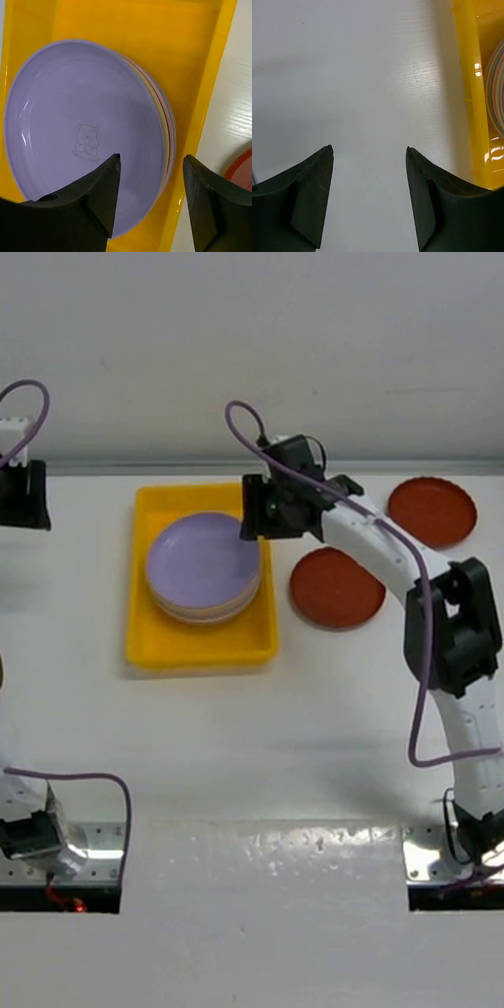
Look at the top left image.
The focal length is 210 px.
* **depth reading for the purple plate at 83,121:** 229 mm
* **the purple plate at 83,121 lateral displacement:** 76 mm left
